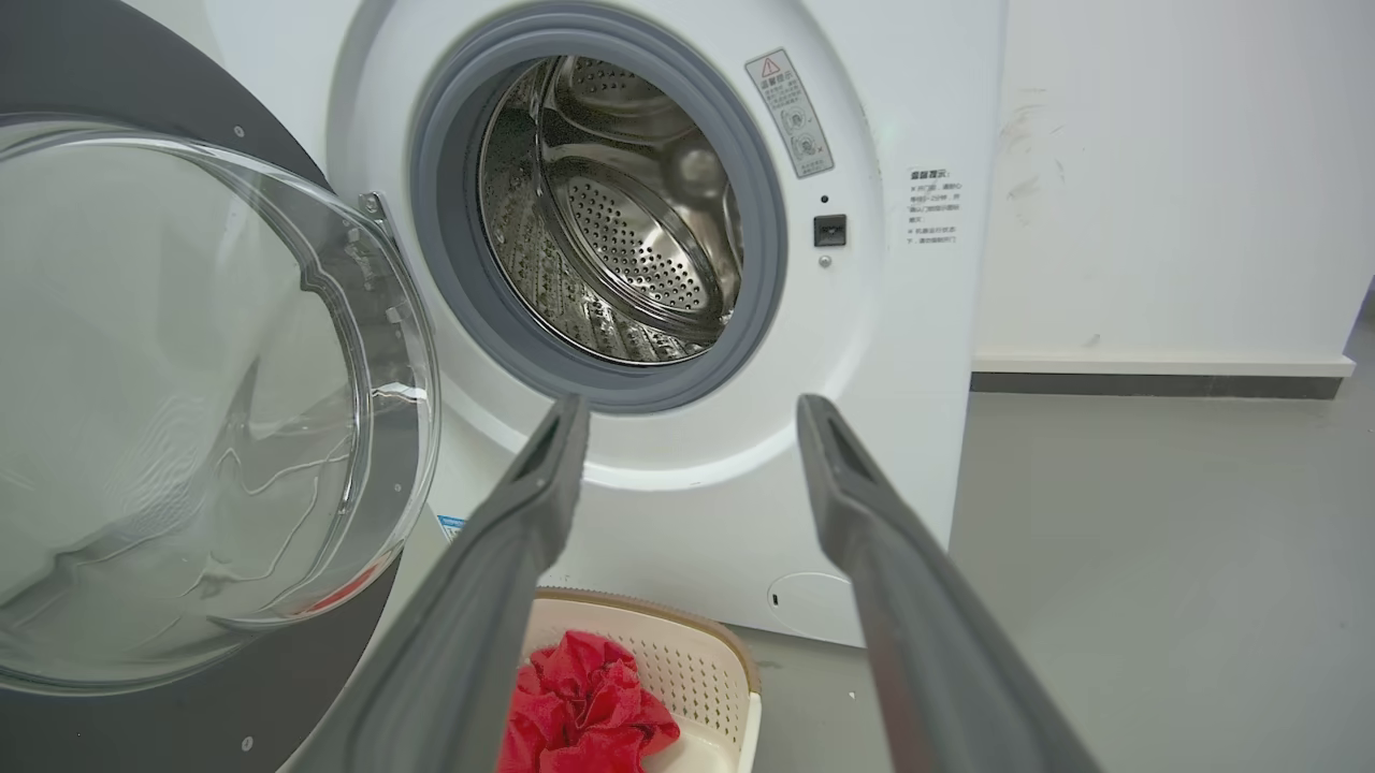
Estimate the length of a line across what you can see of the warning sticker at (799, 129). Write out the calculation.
Physical size ≈ 8.2 cm
Edges: (764, 56), (820, 172)
Size in the image = √((820 - 764)² + (172 - 56)²) = 129 px
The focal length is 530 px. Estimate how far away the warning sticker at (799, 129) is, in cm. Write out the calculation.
Depth = focal length · physical size / size in the image = 530 · 8.2 / 129 = 33.7 cm
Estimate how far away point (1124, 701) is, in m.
0.510
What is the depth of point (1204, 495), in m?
0.706
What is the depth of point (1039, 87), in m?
0.747
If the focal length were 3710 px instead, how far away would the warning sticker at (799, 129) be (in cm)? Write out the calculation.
Depth = focal length · physical size / size in the image = 3710 · 8.2 / 129 = 235.8 cm
